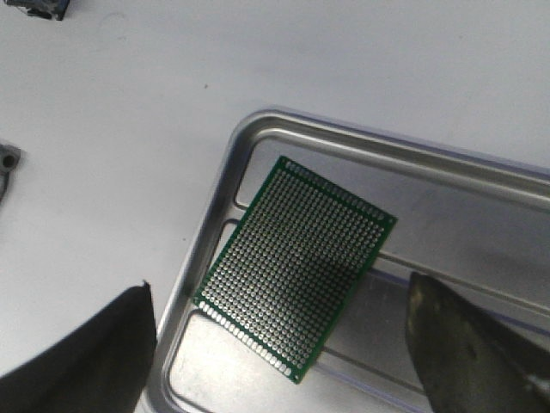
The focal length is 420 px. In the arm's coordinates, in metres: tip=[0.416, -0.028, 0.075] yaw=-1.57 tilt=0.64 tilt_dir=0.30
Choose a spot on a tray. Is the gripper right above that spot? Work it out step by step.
Tray: pixel (473, 228)
Going straight down, the gripper lands at: (316, 309)
Gap right in the image ~ 0.065 m
Gap up in the image ~ 0.031 m
Image right, in the arm's axes = (cos(yaw), sin(yaw)) = (cos(-1.57), sin(-1.57)) = (0.001, -1.000)
Image up, in the arm's axes = (-sin(yaw), cos(yaw)) = (1.000, 0.001)
Move = gap right * image right + gap up * image up = 0.065 * (0.001, -1.000) + 0.031 * (1.000, 0.001) = (0.031, -0.065) m
Target = tip + move = (0.416, -0.028) + (0.031, -0.065) = (0.447, -0.093) m
Distance to move = sqrt(0.031**2 + (-0.065)**2) = 0.072 m
Lined up (within 0.02 m)? 0.072 >= 0.02, so no
